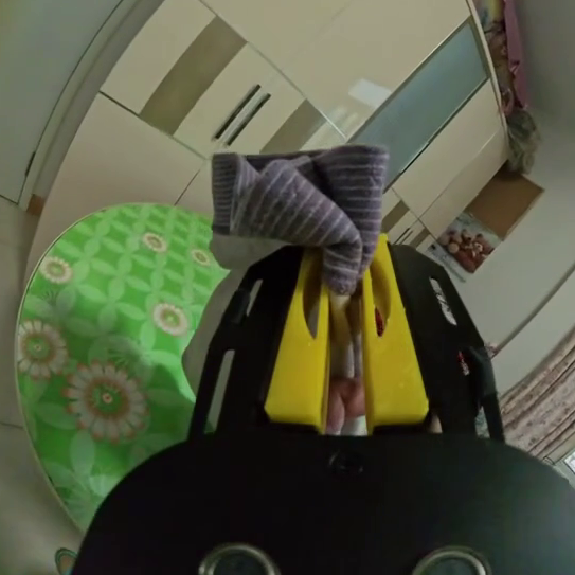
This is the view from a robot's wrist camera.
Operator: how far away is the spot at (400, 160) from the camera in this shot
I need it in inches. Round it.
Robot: Depth: 58 in.
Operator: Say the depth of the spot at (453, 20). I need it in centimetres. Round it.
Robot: Roughly 88 cm.
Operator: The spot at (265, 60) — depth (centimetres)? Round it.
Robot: Roughly 83 cm.
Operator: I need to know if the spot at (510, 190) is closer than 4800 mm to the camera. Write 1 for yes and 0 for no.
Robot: 1
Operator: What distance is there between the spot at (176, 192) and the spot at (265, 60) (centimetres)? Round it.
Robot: Roughly 59 cm.
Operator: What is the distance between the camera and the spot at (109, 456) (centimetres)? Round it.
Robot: Around 32 cm.
